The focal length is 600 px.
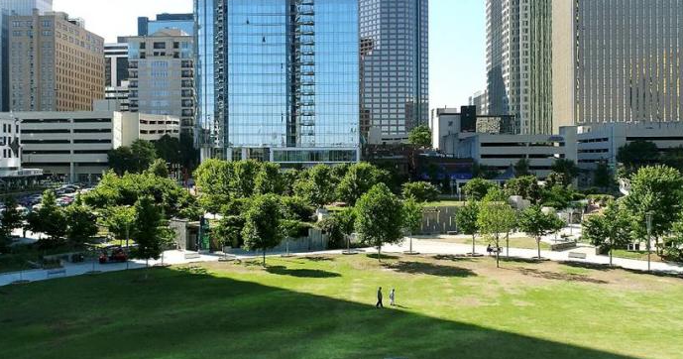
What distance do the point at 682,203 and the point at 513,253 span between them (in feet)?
63.0

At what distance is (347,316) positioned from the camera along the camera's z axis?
41.9 metres

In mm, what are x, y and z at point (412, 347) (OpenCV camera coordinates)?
(4064, 9600, 34796)

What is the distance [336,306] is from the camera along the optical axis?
4467 cm

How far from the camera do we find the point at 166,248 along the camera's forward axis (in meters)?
73.9

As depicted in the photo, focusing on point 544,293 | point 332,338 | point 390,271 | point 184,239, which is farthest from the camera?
point 184,239

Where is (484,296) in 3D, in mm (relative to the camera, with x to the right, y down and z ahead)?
(11575, 9444, 49370)

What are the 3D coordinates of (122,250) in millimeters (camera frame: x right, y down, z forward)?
(-24268, 7827, 66125)

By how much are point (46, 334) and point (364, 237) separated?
121ft

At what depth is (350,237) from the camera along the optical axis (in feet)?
252

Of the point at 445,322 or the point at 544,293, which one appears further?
the point at 544,293

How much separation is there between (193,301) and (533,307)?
84.1 feet

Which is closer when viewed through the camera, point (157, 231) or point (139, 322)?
point (139, 322)

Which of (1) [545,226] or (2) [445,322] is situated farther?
(1) [545,226]

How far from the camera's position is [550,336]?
37.3 meters

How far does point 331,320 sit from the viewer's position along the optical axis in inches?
1600

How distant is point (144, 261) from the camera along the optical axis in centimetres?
6554

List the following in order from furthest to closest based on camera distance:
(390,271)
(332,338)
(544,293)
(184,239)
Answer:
(184,239) > (390,271) > (544,293) > (332,338)

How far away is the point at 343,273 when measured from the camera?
59473mm

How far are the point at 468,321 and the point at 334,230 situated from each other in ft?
126

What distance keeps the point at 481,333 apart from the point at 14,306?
111 ft

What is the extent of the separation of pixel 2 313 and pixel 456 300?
3350 cm

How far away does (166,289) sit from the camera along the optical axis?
50.8 meters
